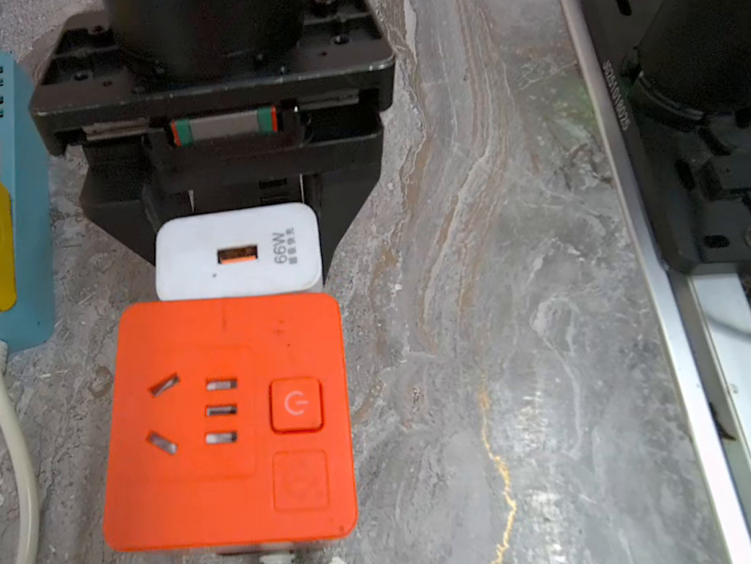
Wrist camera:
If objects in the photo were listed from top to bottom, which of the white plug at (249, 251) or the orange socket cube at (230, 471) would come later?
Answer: the orange socket cube
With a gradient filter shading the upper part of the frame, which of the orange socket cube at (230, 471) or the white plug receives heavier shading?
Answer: the white plug
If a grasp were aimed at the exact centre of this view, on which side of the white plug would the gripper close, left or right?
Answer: right
